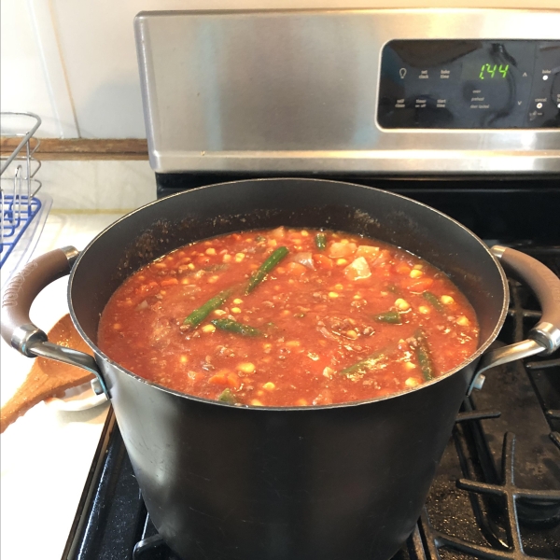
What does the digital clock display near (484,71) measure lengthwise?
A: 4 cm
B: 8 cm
A
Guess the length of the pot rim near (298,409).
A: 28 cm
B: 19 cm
A
